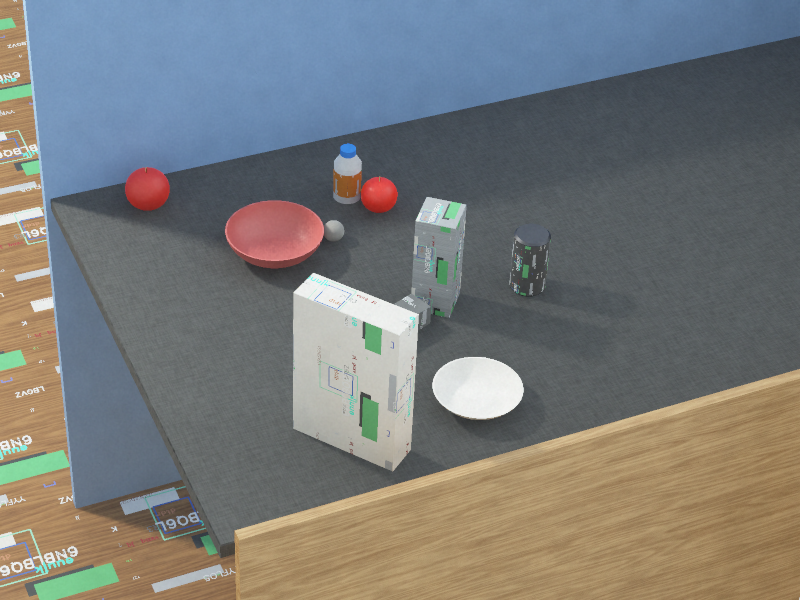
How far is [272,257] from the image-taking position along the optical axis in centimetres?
351.2

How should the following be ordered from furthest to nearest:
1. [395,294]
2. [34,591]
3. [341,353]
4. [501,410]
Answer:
1. [34,591]
2. [395,294]
3. [501,410]
4. [341,353]

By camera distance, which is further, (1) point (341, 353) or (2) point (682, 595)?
(2) point (682, 595)

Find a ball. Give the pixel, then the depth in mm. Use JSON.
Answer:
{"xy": [333, 230], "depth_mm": 3534}

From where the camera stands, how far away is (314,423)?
3.13 meters

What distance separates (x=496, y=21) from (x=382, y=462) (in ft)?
3.63

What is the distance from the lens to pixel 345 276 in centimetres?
348.4

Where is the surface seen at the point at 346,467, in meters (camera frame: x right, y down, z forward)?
(-0.087, 0.273, 3.105)

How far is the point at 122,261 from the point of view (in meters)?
3.49

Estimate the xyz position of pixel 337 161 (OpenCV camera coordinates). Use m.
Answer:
(-0.118, -0.262, 3.611)

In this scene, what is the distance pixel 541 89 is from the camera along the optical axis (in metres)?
3.97

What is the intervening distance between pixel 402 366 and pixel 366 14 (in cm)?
95.8

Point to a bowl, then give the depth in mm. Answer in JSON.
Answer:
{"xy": [274, 233], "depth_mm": 3565}

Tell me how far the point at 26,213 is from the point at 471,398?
6.827 ft

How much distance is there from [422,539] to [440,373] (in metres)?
0.38

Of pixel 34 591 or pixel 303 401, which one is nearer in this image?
pixel 303 401

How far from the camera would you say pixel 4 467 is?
425.1 centimetres

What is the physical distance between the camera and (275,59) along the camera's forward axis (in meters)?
3.65

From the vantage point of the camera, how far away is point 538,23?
386.0 centimetres
